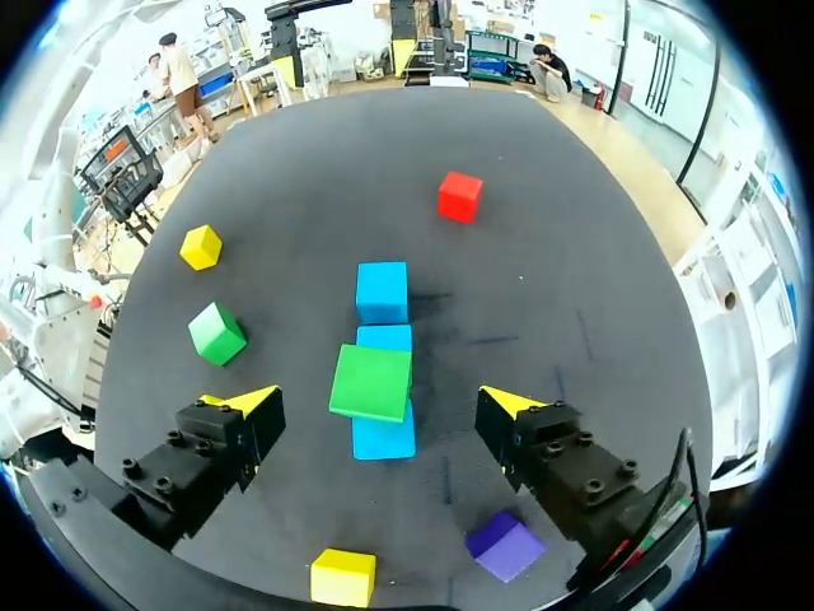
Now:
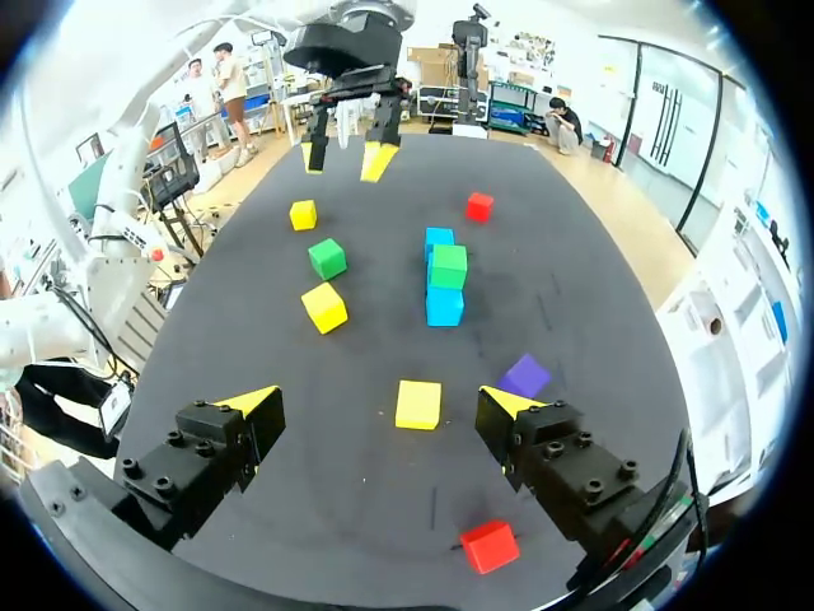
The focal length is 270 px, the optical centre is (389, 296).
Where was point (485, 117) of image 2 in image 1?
[464, 68]
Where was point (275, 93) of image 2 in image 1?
[237, 70]
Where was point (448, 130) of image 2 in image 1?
[425, 83]
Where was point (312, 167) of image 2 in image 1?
moved
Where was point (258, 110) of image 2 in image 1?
[223, 90]
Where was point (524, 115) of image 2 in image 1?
[507, 63]
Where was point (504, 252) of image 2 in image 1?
[505, 281]
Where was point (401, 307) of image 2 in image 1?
[325, 419]
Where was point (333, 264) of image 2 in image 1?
[223, 347]
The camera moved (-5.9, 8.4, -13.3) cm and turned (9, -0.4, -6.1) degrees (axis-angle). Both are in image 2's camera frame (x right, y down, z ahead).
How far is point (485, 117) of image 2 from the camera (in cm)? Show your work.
Match in image 1: (464, 68)
Lens distortion: too large to triangulate
Depth ≈ 297.3 cm
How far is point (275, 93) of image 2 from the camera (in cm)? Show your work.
Match in image 1: (237, 70)
Lens distortion: too large to triangulate
Depth ≈ 283.5 cm
